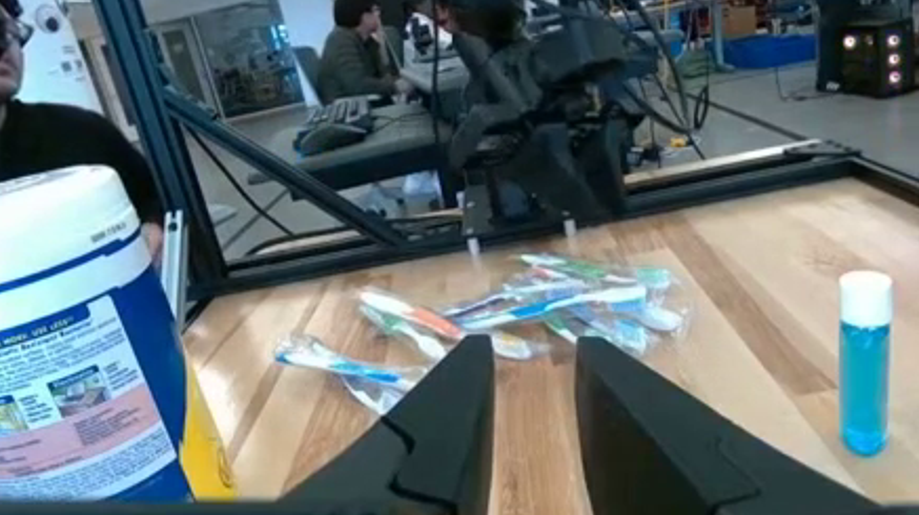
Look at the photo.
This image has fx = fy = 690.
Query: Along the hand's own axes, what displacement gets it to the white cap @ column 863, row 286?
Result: 176 mm to the right, 76 mm down, 201 mm forward
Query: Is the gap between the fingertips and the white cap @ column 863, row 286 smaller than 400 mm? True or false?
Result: true
